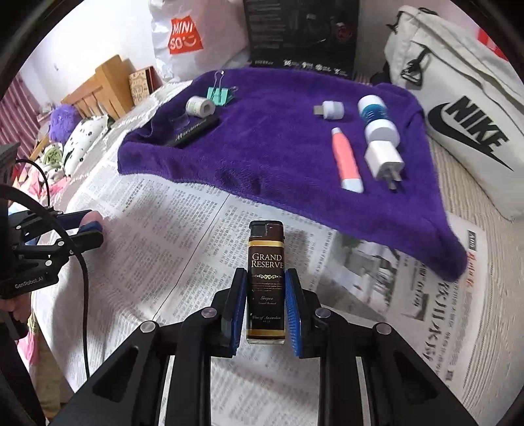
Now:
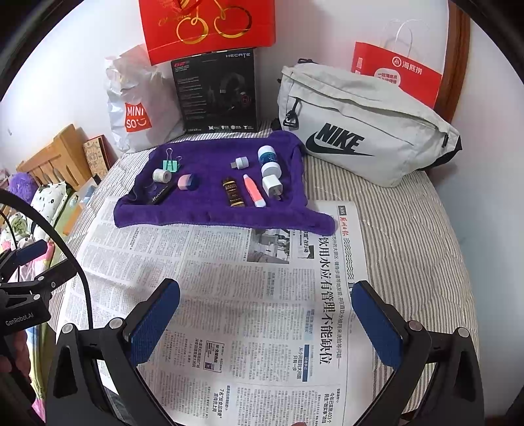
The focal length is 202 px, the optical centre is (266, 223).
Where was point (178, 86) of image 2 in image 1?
[248, 4]
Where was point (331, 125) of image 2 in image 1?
[470, 102]
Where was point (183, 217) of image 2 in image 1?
[214, 176]
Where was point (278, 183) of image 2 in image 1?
[396, 158]
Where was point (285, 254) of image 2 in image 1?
[383, 303]
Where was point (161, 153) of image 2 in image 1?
[209, 78]
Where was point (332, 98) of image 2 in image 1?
[471, 67]
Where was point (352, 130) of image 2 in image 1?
[496, 121]
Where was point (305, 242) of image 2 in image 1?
[419, 286]
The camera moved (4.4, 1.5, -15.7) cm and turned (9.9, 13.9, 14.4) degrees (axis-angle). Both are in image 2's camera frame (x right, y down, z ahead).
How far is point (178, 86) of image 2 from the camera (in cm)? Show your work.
Match in image 1: (248, 4)
Lens distortion: too large to triangulate
Depth ≈ 39.1 cm
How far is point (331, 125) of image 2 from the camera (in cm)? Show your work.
Match in image 1: (470, 102)
Lens distortion: too large to triangulate
Depth ≈ 34.4 cm
